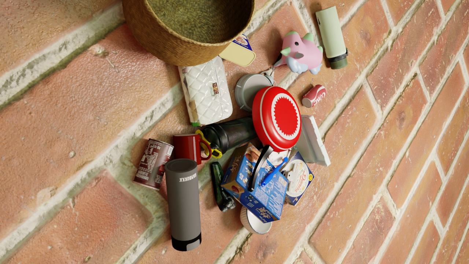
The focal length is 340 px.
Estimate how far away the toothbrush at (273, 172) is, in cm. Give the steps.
Opposite edges: (288, 158), (261, 186)
True span across the view ≈ 12.3 cm
Span in the image = √((288 - 261)² + (186 - 158)²) = 39 px
Depth = focal length × true span / span in the image = 340 × 12.3 / 39 = 107.2 cm
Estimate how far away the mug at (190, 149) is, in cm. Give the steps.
Opposite edges: (173, 149), (211, 149)
True span across the view ≈ 10.4 cm
Span in the image = 211 - 173 = 38 px
Depth = focal length × true span / span in the image = 340 × 10.4 / 38 = 93.1 cm
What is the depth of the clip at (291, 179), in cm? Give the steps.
Opposite edges: (294, 163), (287, 191)
True span across the view ≈ 9.9 cm
Span in the image = √((294 - 287)² + (191 - 163)²) = 29 px
Depth = focal length × true span / span in the image = 340 × 9.9 / 29 = 116.1 cm
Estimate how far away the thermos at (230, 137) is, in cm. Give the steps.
Opposite edges: (207, 143), (252, 118)
True span across the view ≈ 15.3 cm
Span in the image = √((252 - 207)² + (143 - 118)²) = 51 px
Depth = focal length × true span / span in the image = 340 × 15.3 / 51 = 102.0 cm
